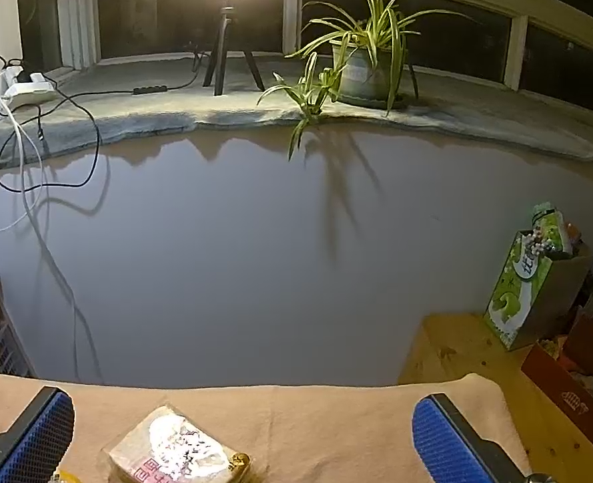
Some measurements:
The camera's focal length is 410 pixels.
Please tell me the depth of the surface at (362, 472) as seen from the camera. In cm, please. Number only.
32.9
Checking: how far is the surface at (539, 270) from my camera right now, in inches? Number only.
28.3
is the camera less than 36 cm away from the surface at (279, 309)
nope
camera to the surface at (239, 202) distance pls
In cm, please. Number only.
70.5
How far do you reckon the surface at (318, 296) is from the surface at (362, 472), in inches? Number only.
20.1
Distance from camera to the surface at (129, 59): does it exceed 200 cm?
nope
